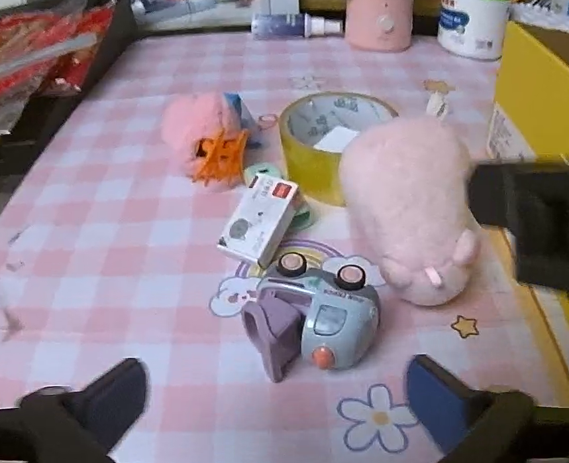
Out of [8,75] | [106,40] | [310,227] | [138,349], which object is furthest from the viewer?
[106,40]

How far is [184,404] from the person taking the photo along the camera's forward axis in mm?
228

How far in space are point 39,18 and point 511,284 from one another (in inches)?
24.61

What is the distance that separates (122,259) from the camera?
1.008 ft

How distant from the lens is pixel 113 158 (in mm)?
402

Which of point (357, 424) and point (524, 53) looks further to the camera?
point (524, 53)

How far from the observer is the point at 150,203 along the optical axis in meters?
0.353

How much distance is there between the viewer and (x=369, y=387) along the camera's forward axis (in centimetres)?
23.5

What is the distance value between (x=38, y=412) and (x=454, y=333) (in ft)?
0.741

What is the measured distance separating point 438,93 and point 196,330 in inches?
14.68

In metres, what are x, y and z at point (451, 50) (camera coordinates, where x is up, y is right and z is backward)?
(0.236, 0.216, -0.588)

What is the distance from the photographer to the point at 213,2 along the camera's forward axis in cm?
77.3

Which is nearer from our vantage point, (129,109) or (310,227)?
(310,227)

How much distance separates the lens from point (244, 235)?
296 mm

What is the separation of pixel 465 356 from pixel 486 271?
0.070 metres

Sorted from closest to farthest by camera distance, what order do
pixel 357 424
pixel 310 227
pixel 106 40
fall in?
pixel 357 424 < pixel 310 227 < pixel 106 40

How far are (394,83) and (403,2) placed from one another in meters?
0.132

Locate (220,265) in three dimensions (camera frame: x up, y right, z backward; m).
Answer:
(-0.021, -0.039, -0.303)

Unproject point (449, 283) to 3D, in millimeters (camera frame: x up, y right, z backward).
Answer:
(-27, 85, -245)

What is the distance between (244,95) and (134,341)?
30.8cm

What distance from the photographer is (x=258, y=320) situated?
0.747 ft

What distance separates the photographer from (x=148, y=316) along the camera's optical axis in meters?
0.272

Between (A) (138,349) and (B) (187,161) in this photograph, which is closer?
(A) (138,349)
